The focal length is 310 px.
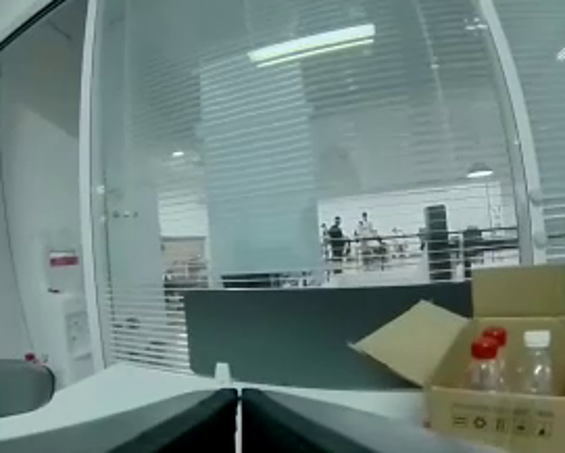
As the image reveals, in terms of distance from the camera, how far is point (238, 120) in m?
0.851

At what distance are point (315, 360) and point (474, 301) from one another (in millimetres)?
374

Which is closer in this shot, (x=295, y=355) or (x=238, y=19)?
(x=295, y=355)

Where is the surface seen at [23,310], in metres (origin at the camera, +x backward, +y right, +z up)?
(-1.538, -1.610, -0.529)

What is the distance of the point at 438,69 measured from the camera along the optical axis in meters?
0.711

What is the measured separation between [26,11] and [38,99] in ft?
2.173

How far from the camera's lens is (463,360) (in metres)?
0.449

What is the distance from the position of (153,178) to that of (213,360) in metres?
0.574

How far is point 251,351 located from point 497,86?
0.888 meters

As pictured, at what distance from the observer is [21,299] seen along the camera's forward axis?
1.538 m

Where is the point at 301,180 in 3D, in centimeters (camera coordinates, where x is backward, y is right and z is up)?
(-81.0, 4.9, 11.9)

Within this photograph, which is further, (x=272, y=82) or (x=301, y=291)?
(x=272, y=82)

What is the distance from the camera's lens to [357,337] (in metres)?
0.692

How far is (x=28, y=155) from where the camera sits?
5.449 feet

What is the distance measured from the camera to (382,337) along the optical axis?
39.6 centimetres

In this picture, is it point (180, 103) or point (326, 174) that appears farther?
point (180, 103)

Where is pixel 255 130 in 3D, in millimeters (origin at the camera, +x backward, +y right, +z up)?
(-839, -71, 264)

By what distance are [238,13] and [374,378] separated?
1.065 m

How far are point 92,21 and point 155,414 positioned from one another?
1432 mm

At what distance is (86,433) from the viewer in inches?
2.26

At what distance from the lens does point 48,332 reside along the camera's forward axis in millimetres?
1659
